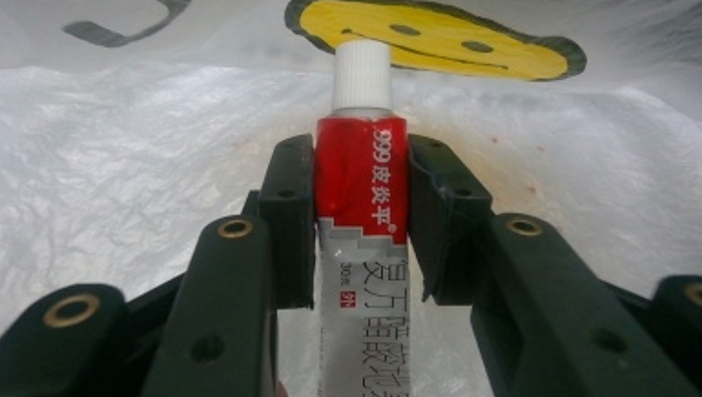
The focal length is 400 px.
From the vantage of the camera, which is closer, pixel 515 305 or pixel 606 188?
pixel 515 305

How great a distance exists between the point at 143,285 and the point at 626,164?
25.0cm

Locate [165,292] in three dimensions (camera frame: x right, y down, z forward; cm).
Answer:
(-3.4, 1.7, 7.1)

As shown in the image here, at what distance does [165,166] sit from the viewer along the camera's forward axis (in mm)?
184

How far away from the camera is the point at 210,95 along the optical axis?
22.6 cm

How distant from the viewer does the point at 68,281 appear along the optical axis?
0.141 m

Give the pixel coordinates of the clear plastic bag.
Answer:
(132,159)

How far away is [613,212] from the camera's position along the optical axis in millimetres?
198

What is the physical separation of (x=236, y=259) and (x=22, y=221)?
141mm

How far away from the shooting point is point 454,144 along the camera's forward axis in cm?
21.9

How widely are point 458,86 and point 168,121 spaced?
0.178 metres

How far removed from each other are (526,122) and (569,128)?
0.027m

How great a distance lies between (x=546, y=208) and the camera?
0.195 m

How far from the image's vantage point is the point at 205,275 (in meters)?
0.062

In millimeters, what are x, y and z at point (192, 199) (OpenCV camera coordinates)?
(-71, 0, 175)

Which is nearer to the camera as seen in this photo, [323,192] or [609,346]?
[609,346]

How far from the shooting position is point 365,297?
10.0cm

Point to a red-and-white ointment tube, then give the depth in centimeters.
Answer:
(360,195), 9.7 centimeters
